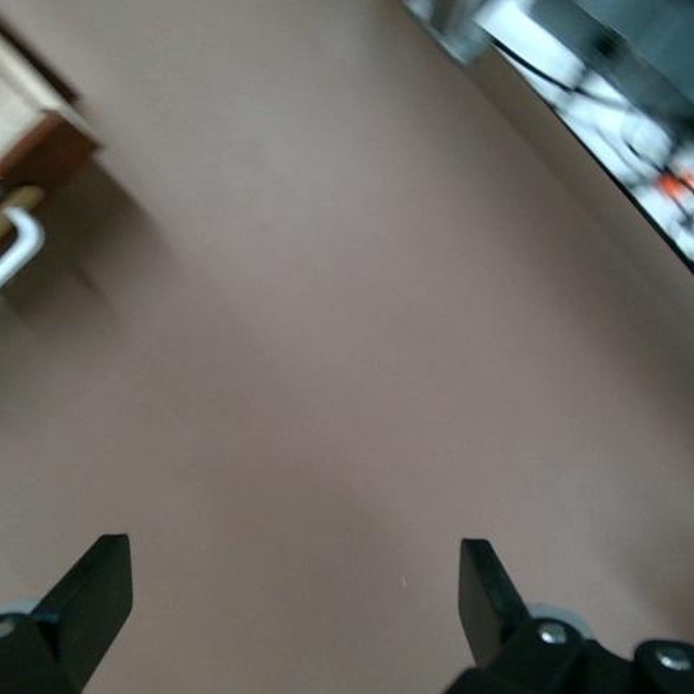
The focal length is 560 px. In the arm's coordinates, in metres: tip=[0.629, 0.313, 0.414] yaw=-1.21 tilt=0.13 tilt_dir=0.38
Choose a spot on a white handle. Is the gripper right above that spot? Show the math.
White handle: pixel (31, 237)
Where the gripper would land: (325, 410)
Gap right in the picture ≈ -0.229 m
Gap up in the picture ≈ 0.155 m
Picture right, in the arm's axes = (cos(yaw), sin(yaw)) = (cos(-1.21), sin(-1.21)) = (0.353, -0.936)
Picture up, in the arm's axes = (-sin(yaw), cos(yaw)) = (0.936, 0.353)
Move = gap right × picture right + gap up × picture up = -0.229 × (0.353, -0.936) + 0.155 × (0.936, 0.353) = (0.064, 0.269) m
Goal = tip + move = (0.629, 0.313) + (0.064, 0.269) = (0.693, 0.582) m
Distance to move = √(0.064² + 0.269²) = 0.277 m
Lined up (within 0.02 m)? 0.277 ≥ 0.02, so no
